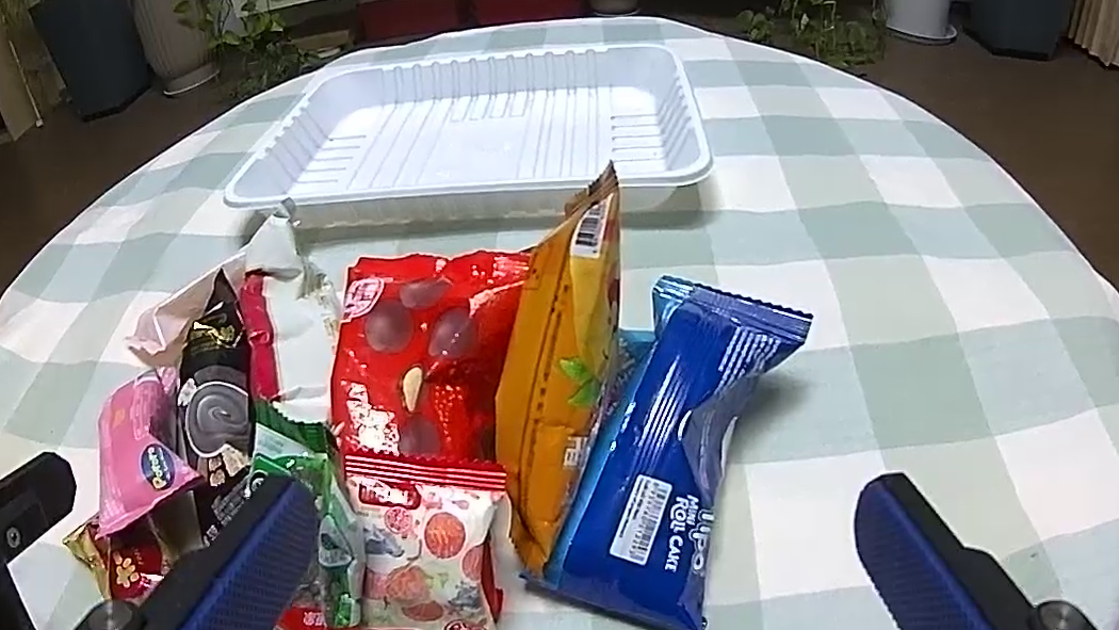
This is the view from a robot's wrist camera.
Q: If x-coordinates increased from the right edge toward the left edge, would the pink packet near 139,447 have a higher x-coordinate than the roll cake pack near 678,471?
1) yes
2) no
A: 1)
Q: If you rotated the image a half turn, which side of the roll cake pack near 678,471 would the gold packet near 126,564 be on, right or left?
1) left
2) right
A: 2)
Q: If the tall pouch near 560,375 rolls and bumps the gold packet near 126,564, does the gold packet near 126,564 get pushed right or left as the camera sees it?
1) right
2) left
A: 2)
